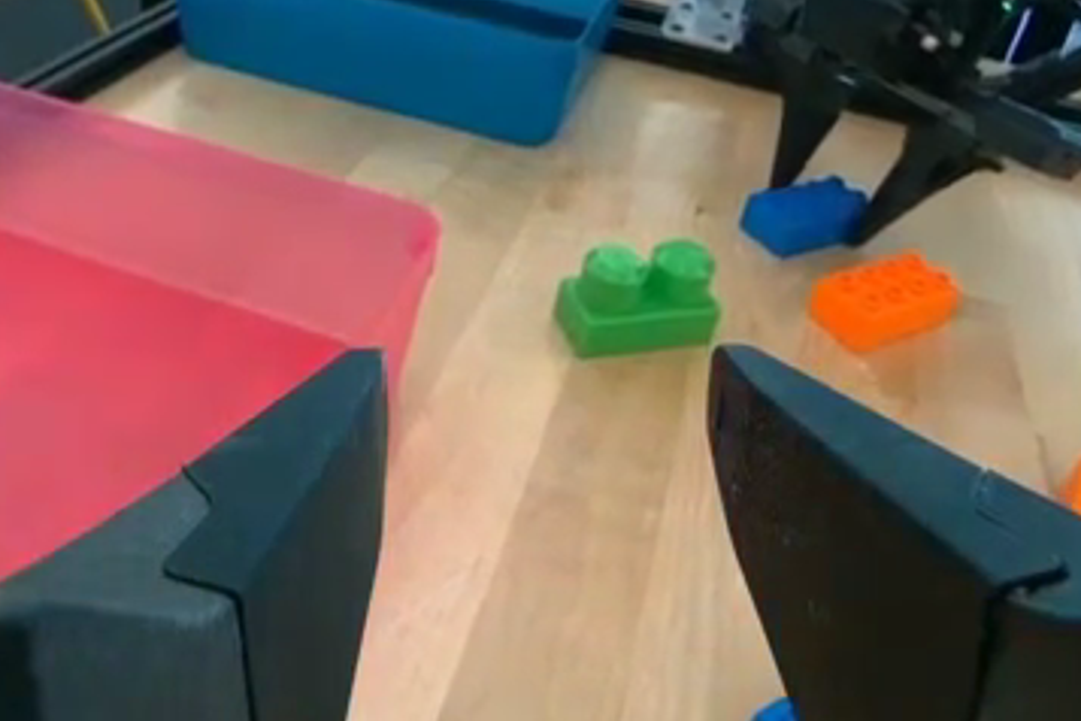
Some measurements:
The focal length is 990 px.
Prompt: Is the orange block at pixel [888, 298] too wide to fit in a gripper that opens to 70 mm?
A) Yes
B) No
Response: B)

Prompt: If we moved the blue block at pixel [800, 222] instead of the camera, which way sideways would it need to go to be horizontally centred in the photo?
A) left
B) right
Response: A)

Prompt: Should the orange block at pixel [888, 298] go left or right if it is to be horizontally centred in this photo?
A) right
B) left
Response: B)

